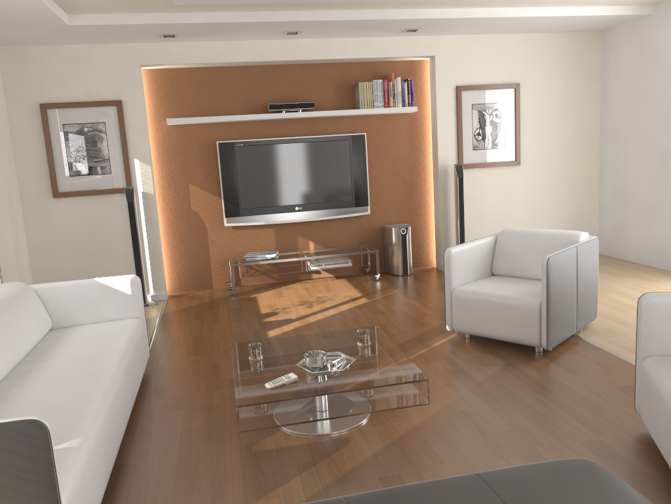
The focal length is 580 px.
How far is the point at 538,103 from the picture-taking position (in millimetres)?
6455

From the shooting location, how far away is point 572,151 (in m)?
6.63

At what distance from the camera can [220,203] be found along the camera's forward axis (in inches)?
243

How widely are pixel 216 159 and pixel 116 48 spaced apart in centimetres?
139

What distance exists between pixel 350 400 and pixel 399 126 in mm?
4223

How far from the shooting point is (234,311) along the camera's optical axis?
5.31 metres

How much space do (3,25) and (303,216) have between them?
10.4 feet

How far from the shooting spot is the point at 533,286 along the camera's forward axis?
4.02 metres

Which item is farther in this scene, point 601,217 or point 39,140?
point 601,217

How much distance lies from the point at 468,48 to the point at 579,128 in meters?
1.61

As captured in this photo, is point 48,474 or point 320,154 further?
point 320,154

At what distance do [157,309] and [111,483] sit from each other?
10.2 ft

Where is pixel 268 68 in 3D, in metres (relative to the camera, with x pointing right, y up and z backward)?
(-0.69, 1.91, -6.06)

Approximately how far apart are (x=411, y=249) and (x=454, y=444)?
381cm

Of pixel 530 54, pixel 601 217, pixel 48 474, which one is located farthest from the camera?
pixel 601 217

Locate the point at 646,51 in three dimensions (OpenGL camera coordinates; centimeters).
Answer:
(313, 201, -585)

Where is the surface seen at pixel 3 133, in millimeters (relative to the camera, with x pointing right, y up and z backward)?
(-3012, 1074, -5274)

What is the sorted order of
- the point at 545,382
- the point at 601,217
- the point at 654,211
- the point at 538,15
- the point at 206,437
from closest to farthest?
the point at 206,437, the point at 545,382, the point at 538,15, the point at 654,211, the point at 601,217

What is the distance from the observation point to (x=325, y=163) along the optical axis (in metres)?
6.24

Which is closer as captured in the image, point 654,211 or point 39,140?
point 39,140

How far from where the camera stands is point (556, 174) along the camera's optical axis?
21.8 ft

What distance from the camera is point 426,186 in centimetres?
661

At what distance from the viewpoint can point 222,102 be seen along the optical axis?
602 centimetres
